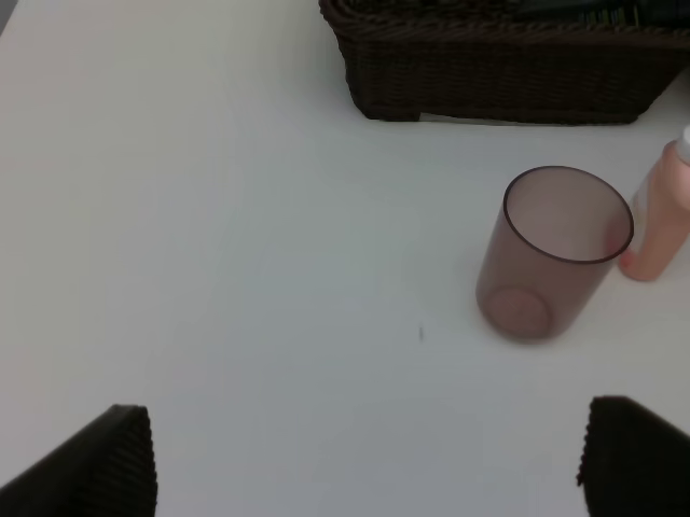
Q: If I'm looking through this camera, how far away is the pink bottle at (663,232), in metres?
A: about 0.43 meters
Q: Is point (127,184) out past 0.25 meters from the camera? (yes/no)
A: yes
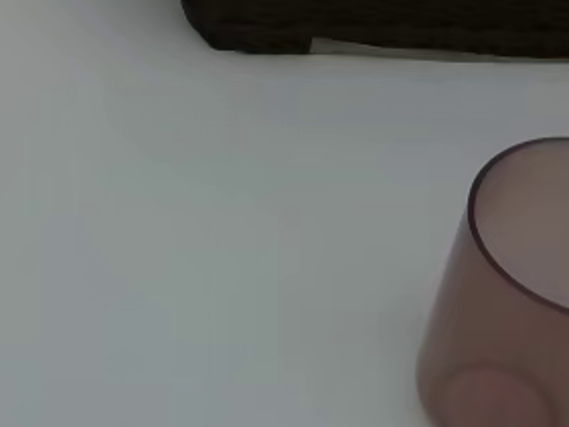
Q: If I'm looking through this camera, how far away is point (440,189), in metres?
A: about 0.53 meters
Q: Is point (559,83) out past 1 meter from the camera? (yes/no)
A: no
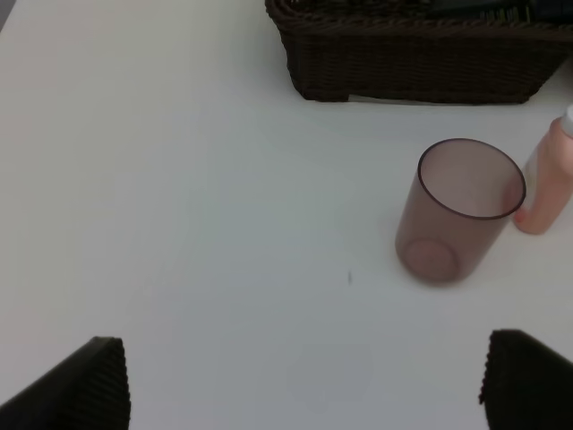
Q: If I'm looking through this camera, how far away is point (310,125), in metres?
A: about 0.54 meters
Q: Is point (351,346) out past 0.2 meters from the camera? (yes/no)
A: yes
